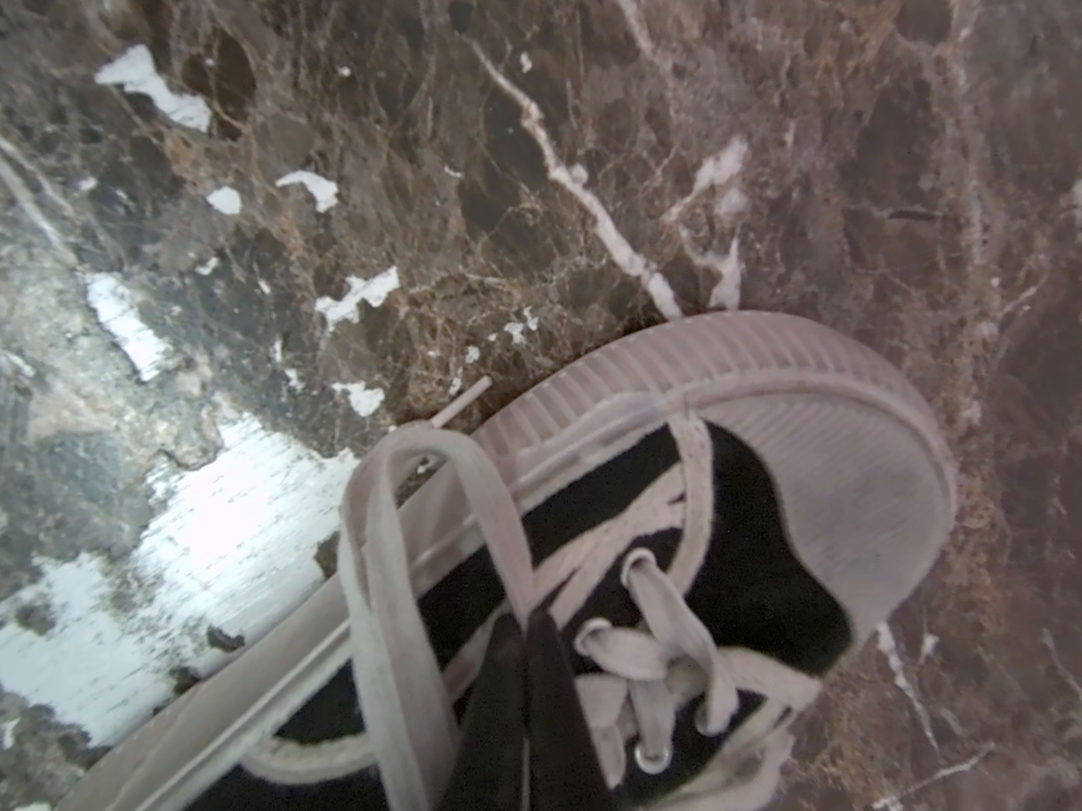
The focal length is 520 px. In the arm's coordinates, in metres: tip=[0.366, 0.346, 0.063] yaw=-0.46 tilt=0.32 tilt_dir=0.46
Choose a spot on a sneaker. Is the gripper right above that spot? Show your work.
Sneaker: at (709, 492)
Spot straight below the gripper: (507, 607)
Gap right in the image ~ 0.044 m
Gap up in the image ~ 0.017 m
Image right, in the arm's axes = (cos(yaw), sin(yaw)) = (cos(-0.46), sin(-0.46)) = (0.896, -0.444)
Image up, in the arm's axes = (-sin(yaw), cos(yaw)) = (0.444, 0.896)
Move = gap right * image right + gap up * image up = 0.044 * (0.896, -0.444) + 0.017 * (0.444, 0.896) = (0.047, -0.004) m
Target = tip + move = (0.366, 0.346) + (0.047, -0.004) = (0.413, 0.342) m
Distance to move = sqrt(0.047**2 + (-0.004)**2) = 0.047 m
Lined up (within 0.02 m)? 0.047 >= 0.02, so no
